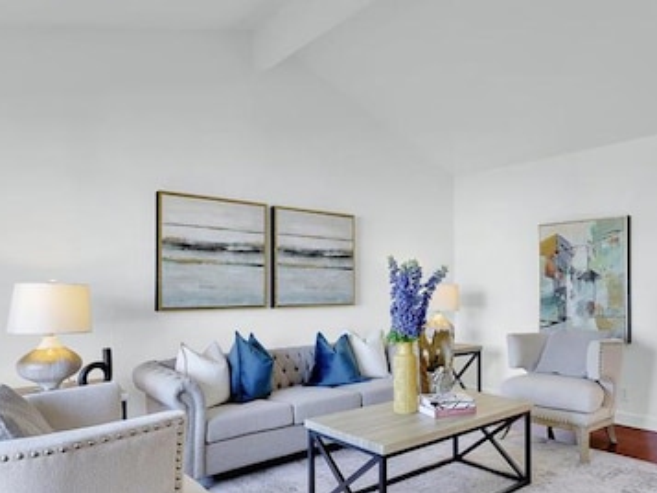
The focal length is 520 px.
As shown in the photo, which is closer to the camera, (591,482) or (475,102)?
(591,482)

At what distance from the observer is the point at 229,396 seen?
11.4ft

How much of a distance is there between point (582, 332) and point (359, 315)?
77.9 inches

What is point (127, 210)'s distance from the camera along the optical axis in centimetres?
373

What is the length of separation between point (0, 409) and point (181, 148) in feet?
8.59

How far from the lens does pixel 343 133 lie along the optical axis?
4.99 m

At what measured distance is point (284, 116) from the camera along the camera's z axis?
457 centimetres

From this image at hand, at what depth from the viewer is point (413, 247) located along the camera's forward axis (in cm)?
542

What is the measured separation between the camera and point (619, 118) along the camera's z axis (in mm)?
4191

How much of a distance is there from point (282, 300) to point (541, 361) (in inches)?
87.1

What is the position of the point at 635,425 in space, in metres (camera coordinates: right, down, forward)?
(2.65, 1.54, 4.15)

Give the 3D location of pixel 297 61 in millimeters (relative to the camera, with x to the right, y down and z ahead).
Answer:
(-245, -1583, 4711)

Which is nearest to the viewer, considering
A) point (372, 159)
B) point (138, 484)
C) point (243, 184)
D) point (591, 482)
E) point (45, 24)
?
point (138, 484)

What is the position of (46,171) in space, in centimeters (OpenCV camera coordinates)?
(-172, -44, 344)

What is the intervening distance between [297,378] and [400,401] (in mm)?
1389

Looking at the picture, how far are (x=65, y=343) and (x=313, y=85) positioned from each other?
291 cm

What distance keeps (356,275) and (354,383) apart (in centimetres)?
123

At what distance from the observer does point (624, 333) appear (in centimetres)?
427

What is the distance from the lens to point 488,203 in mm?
5541

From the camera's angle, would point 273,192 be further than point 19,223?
Yes

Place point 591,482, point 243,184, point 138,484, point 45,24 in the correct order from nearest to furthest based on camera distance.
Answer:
point 138,484, point 591,482, point 45,24, point 243,184

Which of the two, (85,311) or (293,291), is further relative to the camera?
(293,291)

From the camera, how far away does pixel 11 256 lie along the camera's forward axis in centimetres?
329
